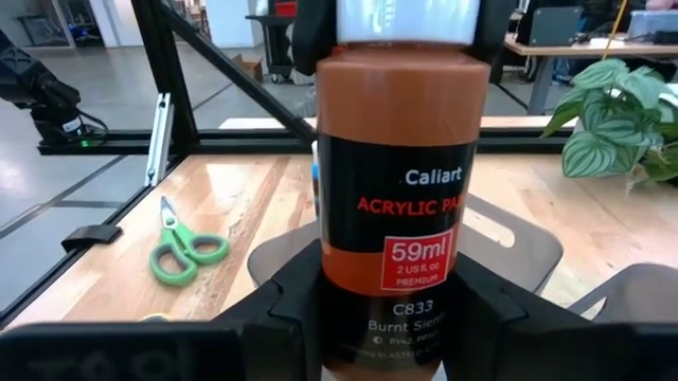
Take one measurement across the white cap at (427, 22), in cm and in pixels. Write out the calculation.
Real span: about 2.5 cm
Endpoints: (337, 22), (476, 22)
Span in pixels = 476 - 337 = 139 px
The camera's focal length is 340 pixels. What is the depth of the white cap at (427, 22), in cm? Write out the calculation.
Distance from the camera = focal length * real span / span in pixels = 340 * 2.5 / 139 = 6.1 cm
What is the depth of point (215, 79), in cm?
401.6
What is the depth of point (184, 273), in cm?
33.5
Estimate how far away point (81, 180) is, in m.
2.398
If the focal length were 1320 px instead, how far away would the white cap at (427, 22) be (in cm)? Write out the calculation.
Distance from the camera = focal length * real span / span in pixels = 1320 * 2.5 / 139 = 23.7 cm
